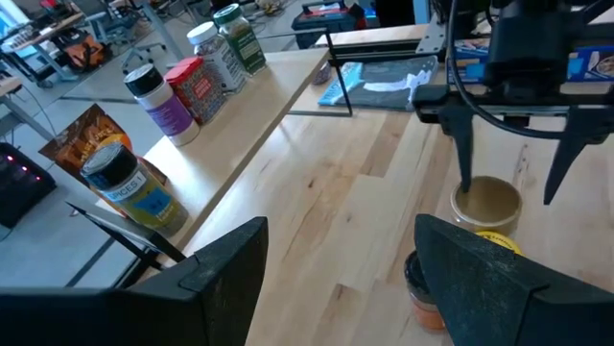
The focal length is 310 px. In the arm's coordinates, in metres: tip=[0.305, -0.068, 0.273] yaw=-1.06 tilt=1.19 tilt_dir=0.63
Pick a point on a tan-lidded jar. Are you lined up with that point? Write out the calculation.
Tan-lidded jar: pixel (486, 208)
Spot straight below the gripper: below the image
Gap right in the image ~ 0.109 m
Gap up in the image ~ 0.119 m
Image right, in the arm's axes = (cos(yaw), sin(yaw)) = (cos(-1.06), sin(-1.06)) = (0.489, -0.872)
Image up, in the arm's axes = (-sin(yaw), cos(yaw)) = (0.872, 0.489)
Move = gap right * image right + gap up * image up = 0.109 * (0.489, -0.872) + 0.119 * (0.872, 0.489) = (0.157, -0.037) m
Goal = tip + move = (0.305, -0.068) + (0.157, -0.037) = (0.462, -0.105) m
Length of the move = sqrt(0.157**2 + (-0.037)**2) = 0.161 m
Lined up (within 0.02 m)? 0.161 >= 0.02, so no
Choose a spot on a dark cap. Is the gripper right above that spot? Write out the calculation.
Dark cap: pixel (109, 166)
Spot straight below the gripper: below the image
Gap right in the image ~ -0.201 m
Gap up in the image ~ 0.134 m
Image right, in the arm's axes = (cos(yaw), sin(yaw)) = (cos(-1.06), sin(-1.06)) = (0.489, -0.872)
Image up, in the arm's axes = (-sin(yaw), cos(yaw)) = (0.872, 0.489)
Move = gap right * image right + gap up * image up = -0.201 * (0.489, -0.872) + 0.134 * (0.872, 0.489) = (0.019, 0.241) m
Goal = tip + move = (0.305, -0.068) + (0.019, 0.241) = (0.324, 0.173) m
Length of the move = sqrt(0.019**2 + 0.241**2) = 0.242 m
Lined up (within 0.02 m)? 0.242 >= 0.02, so no
